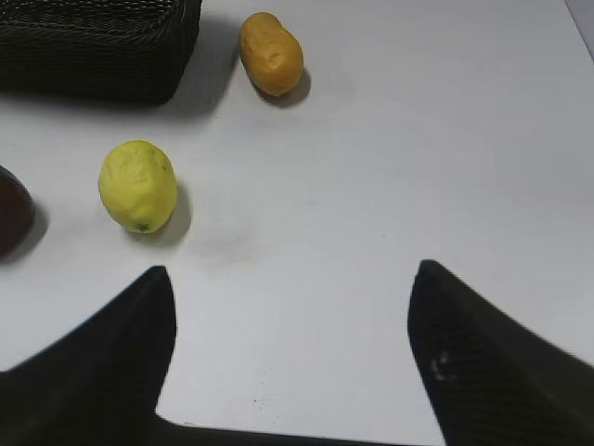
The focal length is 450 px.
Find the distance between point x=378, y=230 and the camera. The image puts point x=378, y=230 at a depth of 388mm.
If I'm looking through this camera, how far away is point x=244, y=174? The distance from the camera to point x=244, y=174 comes out to 438mm.
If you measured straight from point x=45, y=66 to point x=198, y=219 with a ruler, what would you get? Measured in 3D, the distance from point x=45, y=66 to point x=198, y=219 is 219mm.
